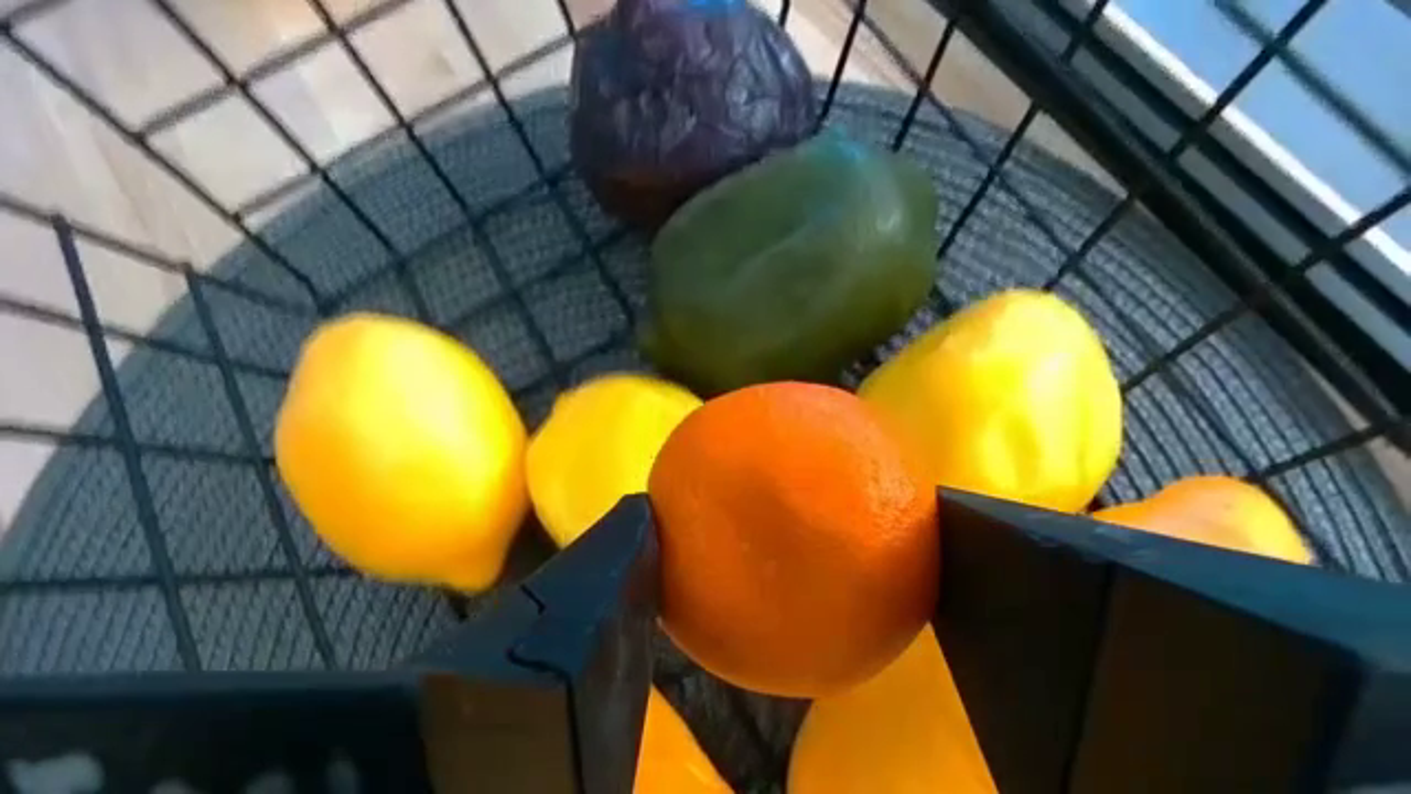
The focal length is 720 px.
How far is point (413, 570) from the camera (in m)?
0.158
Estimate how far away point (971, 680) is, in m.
0.083
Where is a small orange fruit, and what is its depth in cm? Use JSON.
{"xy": [669, 753], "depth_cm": 12.7}
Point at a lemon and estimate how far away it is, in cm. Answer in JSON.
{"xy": [400, 428], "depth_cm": 15.1}
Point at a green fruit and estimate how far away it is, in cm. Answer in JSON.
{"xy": [790, 274], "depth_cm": 15.8}
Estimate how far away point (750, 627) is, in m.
0.094
